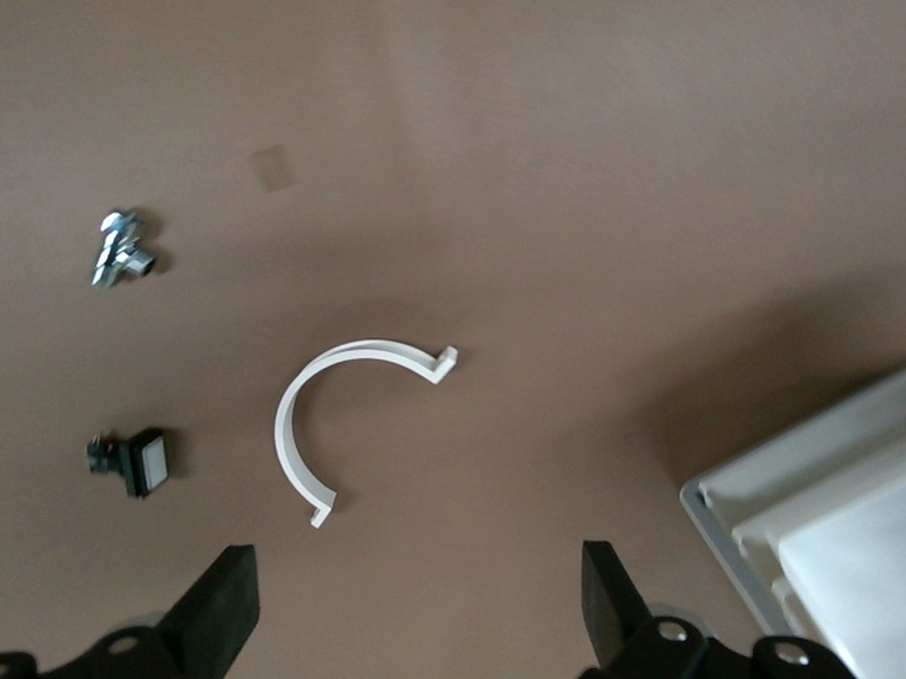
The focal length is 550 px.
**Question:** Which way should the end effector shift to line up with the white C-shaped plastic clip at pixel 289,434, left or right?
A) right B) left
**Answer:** B)

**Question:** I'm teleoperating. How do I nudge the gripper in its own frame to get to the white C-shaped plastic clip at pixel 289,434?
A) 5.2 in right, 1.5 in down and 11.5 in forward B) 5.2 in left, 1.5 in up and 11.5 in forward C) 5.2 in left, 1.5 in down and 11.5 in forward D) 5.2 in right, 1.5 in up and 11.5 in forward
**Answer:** C)

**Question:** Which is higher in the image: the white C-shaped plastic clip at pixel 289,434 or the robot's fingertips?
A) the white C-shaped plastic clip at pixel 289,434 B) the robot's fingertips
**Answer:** A)

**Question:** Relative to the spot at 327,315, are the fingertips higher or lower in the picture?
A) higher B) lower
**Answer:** B)

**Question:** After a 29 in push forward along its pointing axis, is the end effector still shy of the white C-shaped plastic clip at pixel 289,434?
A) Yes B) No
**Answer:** B)

